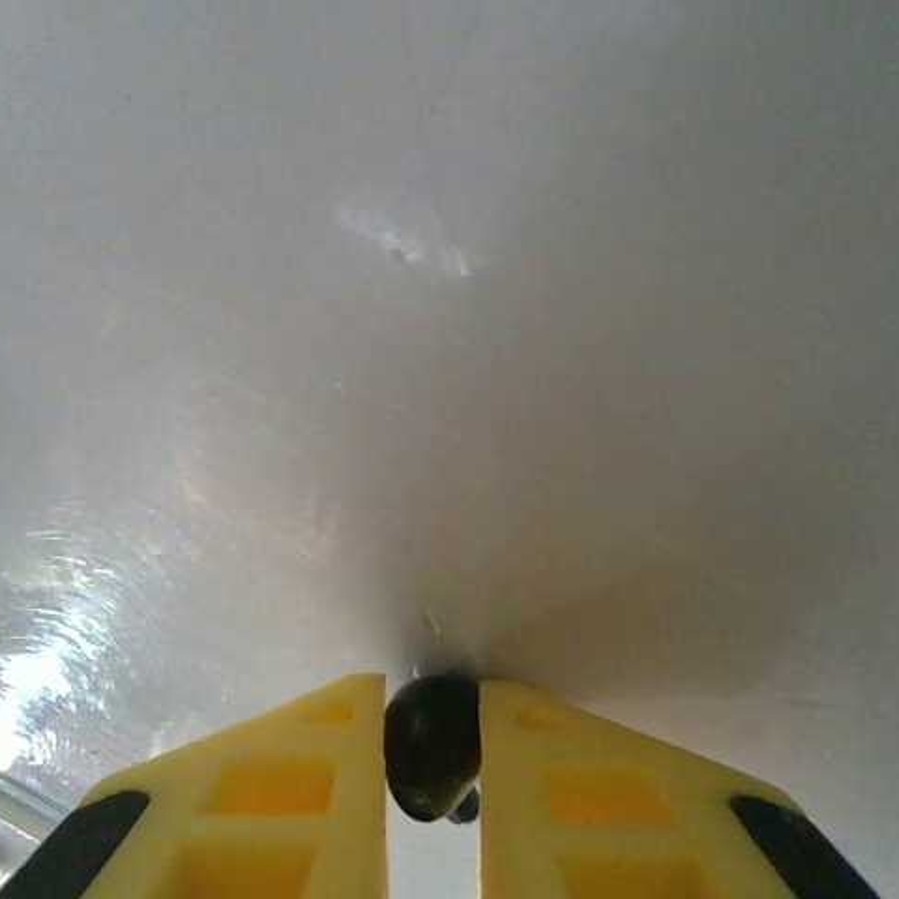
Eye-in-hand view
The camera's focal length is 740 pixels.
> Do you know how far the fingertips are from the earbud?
0.7 cm.
